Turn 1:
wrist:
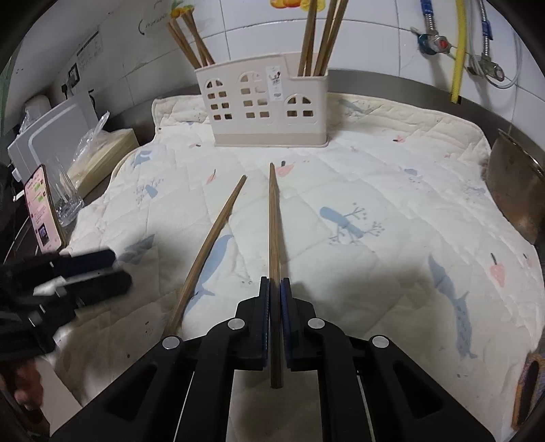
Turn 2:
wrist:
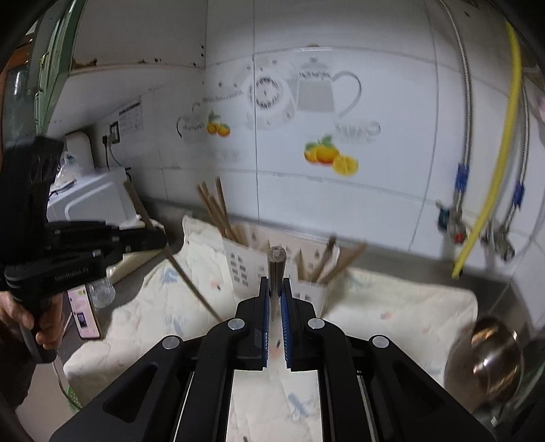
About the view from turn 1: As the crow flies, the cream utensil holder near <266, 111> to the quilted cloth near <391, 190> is 19.7 cm.
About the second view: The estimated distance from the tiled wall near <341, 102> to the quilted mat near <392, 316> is 40.8 cm.
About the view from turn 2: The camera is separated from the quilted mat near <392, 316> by 34.3 cm.
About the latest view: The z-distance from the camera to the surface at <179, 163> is 50.7 cm.
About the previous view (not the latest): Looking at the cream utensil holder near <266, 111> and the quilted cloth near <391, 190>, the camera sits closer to the quilted cloth.
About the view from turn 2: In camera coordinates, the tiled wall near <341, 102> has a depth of 28.7 cm.
